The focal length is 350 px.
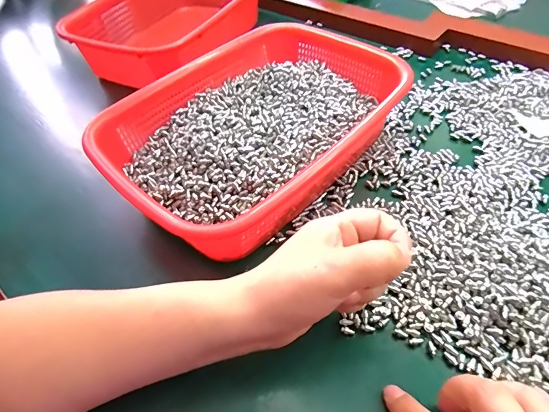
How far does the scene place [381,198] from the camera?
0.334 m

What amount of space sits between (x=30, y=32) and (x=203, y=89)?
702 mm

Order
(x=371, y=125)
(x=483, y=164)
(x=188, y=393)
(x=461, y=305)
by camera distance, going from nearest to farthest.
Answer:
(x=188, y=393)
(x=461, y=305)
(x=371, y=125)
(x=483, y=164)

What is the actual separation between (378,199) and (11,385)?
304 mm

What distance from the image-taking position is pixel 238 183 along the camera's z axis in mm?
311

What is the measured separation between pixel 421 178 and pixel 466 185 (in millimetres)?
41

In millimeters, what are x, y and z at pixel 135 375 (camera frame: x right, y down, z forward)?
(-86, 104, 218)

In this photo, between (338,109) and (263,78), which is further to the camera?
(263,78)

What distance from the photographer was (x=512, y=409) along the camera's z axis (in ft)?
0.559

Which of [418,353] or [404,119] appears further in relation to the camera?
[404,119]

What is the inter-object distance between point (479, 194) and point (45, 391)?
0.365 metres

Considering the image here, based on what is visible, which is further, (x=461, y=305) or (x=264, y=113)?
(x=264, y=113)

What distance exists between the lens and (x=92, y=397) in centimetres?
22.2

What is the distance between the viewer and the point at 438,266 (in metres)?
0.277

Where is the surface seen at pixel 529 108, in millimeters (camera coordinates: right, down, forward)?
(282, -107, 390)

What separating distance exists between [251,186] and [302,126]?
8.7 cm

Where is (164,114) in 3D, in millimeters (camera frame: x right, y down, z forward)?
(-117, -97, 377)

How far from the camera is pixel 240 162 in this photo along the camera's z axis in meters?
0.320

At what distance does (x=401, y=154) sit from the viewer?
36.9 centimetres

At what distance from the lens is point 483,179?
0.336m

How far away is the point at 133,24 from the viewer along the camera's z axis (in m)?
0.593

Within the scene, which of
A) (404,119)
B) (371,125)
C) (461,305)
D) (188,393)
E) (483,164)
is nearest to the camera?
(188,393)

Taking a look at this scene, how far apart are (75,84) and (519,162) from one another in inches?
45.80
